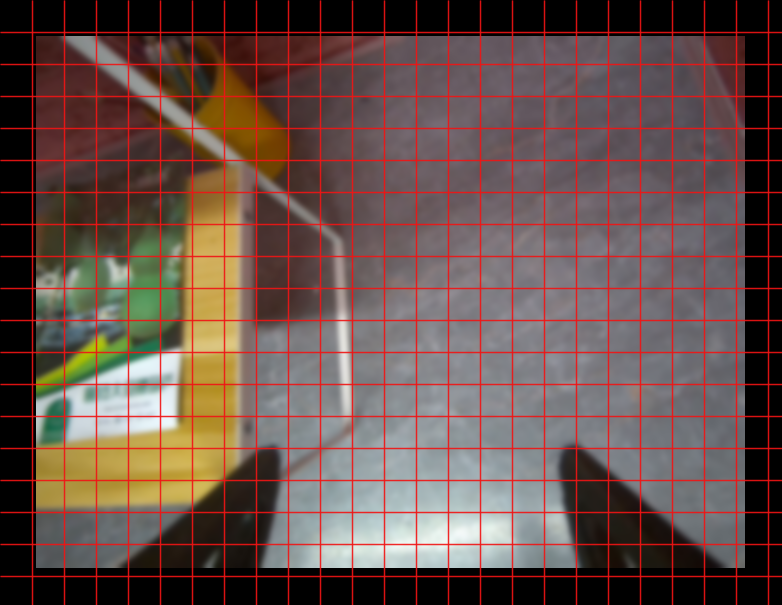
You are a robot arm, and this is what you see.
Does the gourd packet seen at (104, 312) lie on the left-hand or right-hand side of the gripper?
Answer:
Left!
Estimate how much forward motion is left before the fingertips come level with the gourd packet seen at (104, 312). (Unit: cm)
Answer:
11.1 cm.
